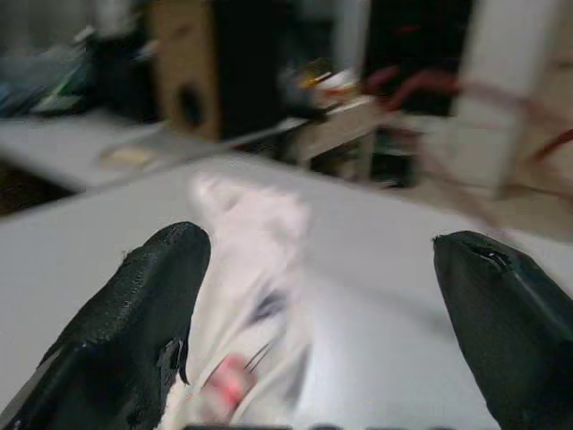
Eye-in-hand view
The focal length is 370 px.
wooden speaker box pixel	(192, 67)
